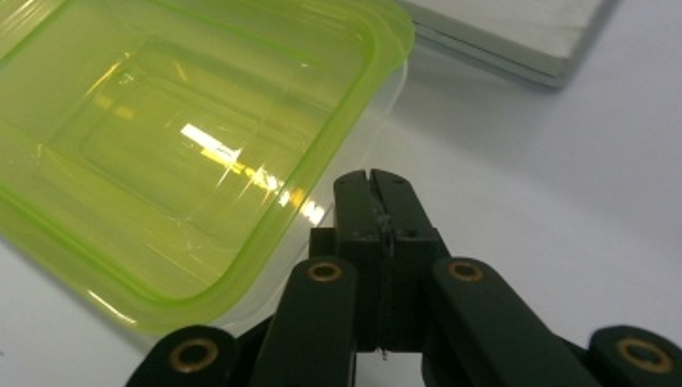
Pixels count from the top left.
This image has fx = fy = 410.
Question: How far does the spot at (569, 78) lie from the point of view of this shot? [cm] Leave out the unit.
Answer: 15.9

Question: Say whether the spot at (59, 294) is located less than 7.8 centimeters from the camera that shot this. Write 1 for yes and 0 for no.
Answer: 0

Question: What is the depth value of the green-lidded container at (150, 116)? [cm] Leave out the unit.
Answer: 17.9

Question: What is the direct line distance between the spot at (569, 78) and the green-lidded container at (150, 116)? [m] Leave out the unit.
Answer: 0.174

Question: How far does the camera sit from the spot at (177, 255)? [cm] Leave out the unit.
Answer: 14.6

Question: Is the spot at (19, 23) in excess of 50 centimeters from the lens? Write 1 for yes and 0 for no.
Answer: 0

